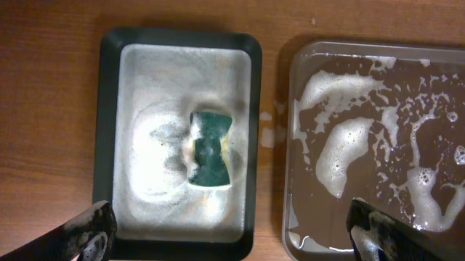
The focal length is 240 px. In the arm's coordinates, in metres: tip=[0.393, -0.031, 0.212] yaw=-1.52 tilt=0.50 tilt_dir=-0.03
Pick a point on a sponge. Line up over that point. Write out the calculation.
Sponge: at (211, 174)
Spot straight below the gripper: (224, 165)
Error right in the picture ~ -0.016 m
Error up in the picture ~ -0.011 m
Picture right, in the arm's axes = (cos(yaw), sin(yaw)) = (cos(-1.52), sin(-1.52)) = (0.051, -0.999)
Picture up, in the arm's axes = (-sin(yaw), cos(yaw)) = (0.999, 0.051)
Move = error right * picture right + error up * picture up = -0.016 * (0.051, -0.999) + (-0.011) * (0.999, 0.051) = (-0.012, 0.015) m
Goal = tip + move = (0.393, -0.031) + (-0.012, 0.015) = (0.381, -0.016) m
Length of the move = sqrt((-0.012)**2 + 0.015**2) = 0.019 m
Lined up before the move (within 0.02 m)? 0.019 < 0.02, so yes
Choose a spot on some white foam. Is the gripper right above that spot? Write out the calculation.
White foam: at (346, 146)
Spot straight below the gripper: (224, 165)
Error right in the picture ~ 0.166 m
Error up in the picture ~ 0.024 m
Picture right, in the arm's axes = (cos(yaw), sin(yaw)) = (cos(-1.52), sin(-1.52)) = (0.051, -0.999)
Picture up, in the arm's axes = (-sin(yaw), cos(yaw)) = (0.999, 0.051)
Move = error right * picture right + error up * picture up = 0.166 * (0.051, -0.999) + 0.024 * (0.999, 0.051) = (0.032, -0.165) m
Goal = tip + move = (0.393, -0.031) + (0.032, -0.165) = (0.425, -0.196) m
Length of the move = sqrt(0.032**2 + (-0.165)**2) = 0.168 m
Lined up (within 0.02 m)? 0.168 >= 0.02, so no
